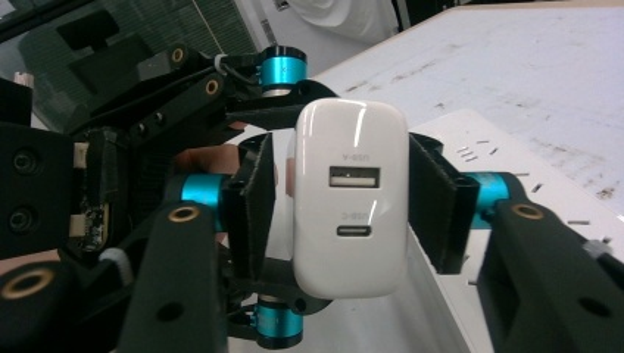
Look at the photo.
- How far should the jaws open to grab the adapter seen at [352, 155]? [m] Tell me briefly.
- The real width of the adapter seen at [352, 155] is roughly 0.028 m.
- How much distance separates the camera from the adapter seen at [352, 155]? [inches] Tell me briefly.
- The adapter seen at [352, 155] lies at roughly 3.1 in from the camera.
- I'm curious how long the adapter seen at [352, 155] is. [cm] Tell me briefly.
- The estimate for the length of the adapter seen at [352, 155] is 4.8 cm.
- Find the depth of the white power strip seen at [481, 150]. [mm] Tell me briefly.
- The white power strip seen at [481, 150] appears at a camera distance of 210 mm.
